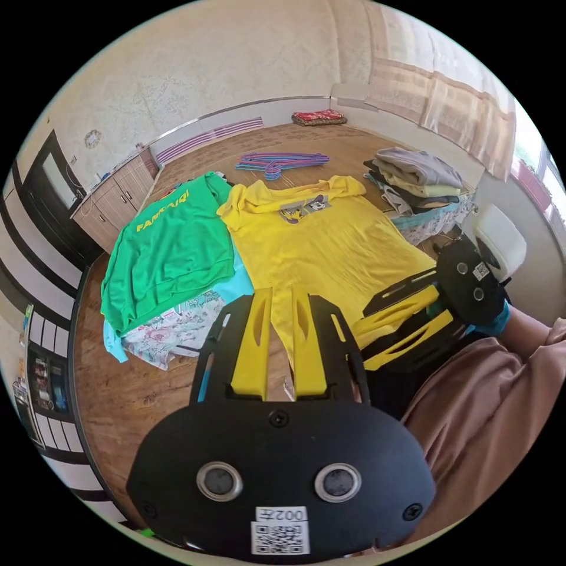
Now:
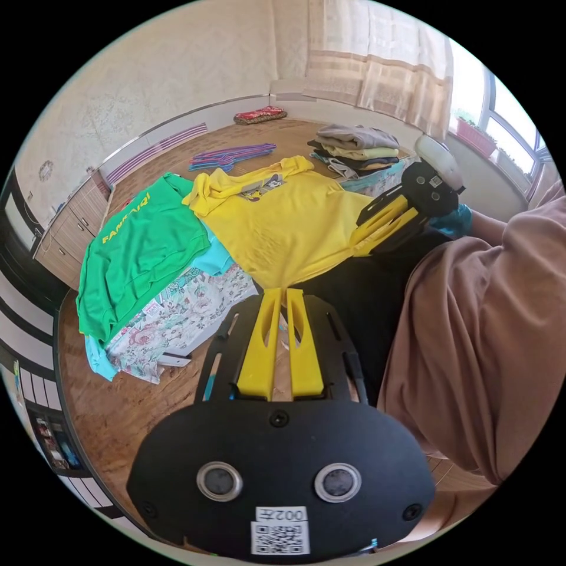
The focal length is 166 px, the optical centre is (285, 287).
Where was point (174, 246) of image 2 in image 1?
[200, 262]
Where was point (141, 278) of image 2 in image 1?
[164, 285]
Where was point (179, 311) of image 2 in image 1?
[196, 320]
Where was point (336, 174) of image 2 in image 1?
[389, 206]
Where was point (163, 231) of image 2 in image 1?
[193, 239]
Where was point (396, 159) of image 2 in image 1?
[456, 198]
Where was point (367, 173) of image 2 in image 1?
[423, 210]
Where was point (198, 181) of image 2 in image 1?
[233, 192]
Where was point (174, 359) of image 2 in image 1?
[185, 351]
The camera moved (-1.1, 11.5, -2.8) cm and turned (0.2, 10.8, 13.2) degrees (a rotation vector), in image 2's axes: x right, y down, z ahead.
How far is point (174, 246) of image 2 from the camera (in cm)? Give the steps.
In image 1: (200, 262)
Lens distortion: too large to triangulate
Depth ≈ 42.1 cm
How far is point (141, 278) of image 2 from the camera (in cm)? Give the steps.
In image 1: (164, 285)
Lens distortion: too large to triangulate
Depth ≈ 38.2 cm
